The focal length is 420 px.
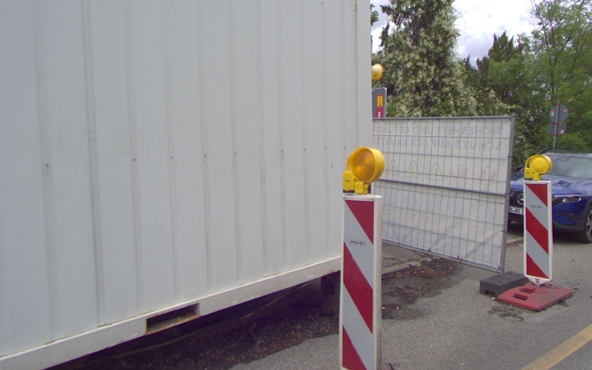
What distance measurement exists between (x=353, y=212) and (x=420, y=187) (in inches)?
53.6

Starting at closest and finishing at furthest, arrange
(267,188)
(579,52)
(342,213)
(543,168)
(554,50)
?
(267,188) < (342,213) < (543,168) < (579,52) < (554,50)

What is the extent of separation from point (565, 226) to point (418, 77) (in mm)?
8183

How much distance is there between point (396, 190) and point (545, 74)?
15.6 meters

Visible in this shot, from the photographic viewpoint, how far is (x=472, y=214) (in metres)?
5.25

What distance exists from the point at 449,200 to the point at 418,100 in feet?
31.7

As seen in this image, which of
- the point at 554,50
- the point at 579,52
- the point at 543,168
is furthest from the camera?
the point at 554,50

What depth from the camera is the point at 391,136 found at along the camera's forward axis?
6228mm

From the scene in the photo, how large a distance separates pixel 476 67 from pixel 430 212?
19.9 metres

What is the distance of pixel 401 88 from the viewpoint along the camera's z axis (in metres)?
15.7

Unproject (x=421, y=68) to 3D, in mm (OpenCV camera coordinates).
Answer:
(4478, -3990, 14564)

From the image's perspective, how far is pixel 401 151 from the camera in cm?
608

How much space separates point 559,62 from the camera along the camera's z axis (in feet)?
57.1

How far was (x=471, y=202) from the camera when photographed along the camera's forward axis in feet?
17.2

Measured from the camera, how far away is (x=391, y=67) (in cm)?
1554

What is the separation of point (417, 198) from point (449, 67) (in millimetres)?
10538

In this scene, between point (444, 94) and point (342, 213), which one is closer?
point (342, 213)

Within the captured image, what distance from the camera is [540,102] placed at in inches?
729

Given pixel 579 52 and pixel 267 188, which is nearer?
pixel 267 188

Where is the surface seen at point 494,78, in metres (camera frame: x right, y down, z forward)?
(9.98, -5.09, 20.34)

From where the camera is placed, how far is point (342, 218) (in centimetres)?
699

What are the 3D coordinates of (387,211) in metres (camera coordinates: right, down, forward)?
(1.40, 0.38, 6.30)

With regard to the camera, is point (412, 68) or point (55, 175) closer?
point (55, 175)
